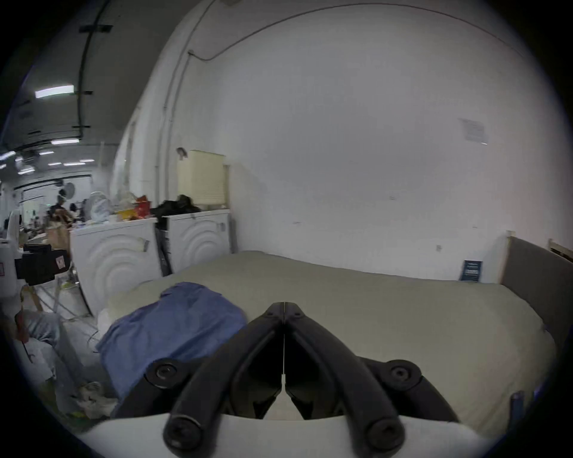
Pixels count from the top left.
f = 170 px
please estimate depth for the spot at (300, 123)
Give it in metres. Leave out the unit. 1.118
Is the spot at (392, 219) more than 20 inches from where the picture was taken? Yes
